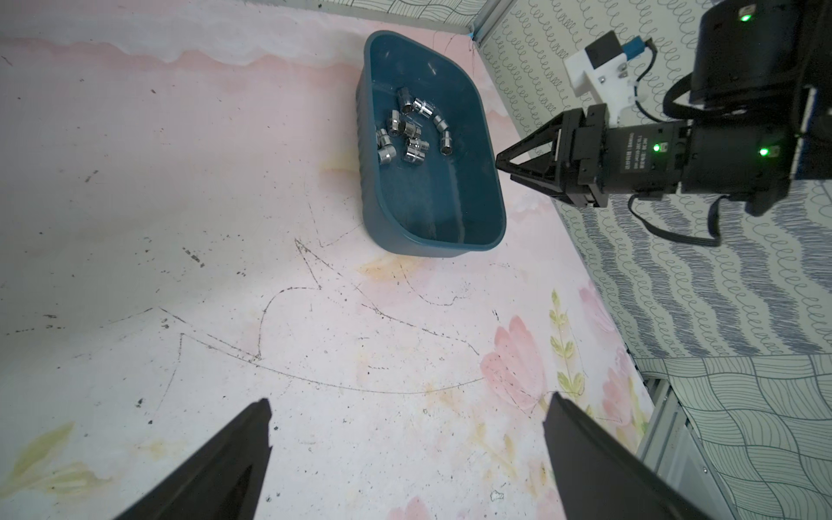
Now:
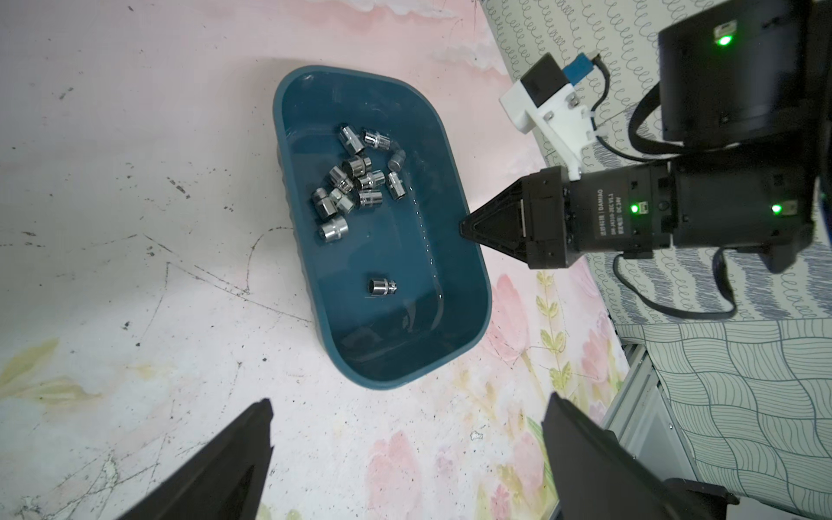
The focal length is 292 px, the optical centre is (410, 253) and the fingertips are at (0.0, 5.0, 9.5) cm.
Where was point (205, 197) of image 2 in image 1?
[218, 264]
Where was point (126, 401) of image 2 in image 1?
[137, 485]
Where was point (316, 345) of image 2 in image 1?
[327, 409]
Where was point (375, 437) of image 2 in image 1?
[391, 505]
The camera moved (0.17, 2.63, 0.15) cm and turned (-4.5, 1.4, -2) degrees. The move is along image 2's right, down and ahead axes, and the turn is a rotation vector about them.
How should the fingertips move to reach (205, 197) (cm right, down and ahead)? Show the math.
In image 1: (218, 264)
Lens distortion: small, but non-square pixels can throw off triangulation
Depth: about 23.3 cm
Right of the camera: about -16.3 cm
Down from the camera: about -4.2 cm
From the fingertips = (right, down, depth) - fingertips = (-16.3, -4.2, 23.3) - (0.0, 5.0, 9.5) = (-16.3, -9.2, 13.8) cm
If I closed now, would that point be between the fingertips? no
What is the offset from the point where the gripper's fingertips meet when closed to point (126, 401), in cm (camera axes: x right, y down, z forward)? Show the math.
In image 1: (137, 485)
Lens distortion: small, but non-square pixels can throw off triangulation
Depth: about 18.5 cm
Right of the camera: about -18.0 cm
Down from the camera: about 8.9 cm
From the fingertips = (right, down, depth) - fingertips = (-18.0, 8.9, 18.5) - (0.0, 5.0, 9.5) = (-18.0, 3.9, 9.0) cm
If I closed now, would that point be between the fingertips? no
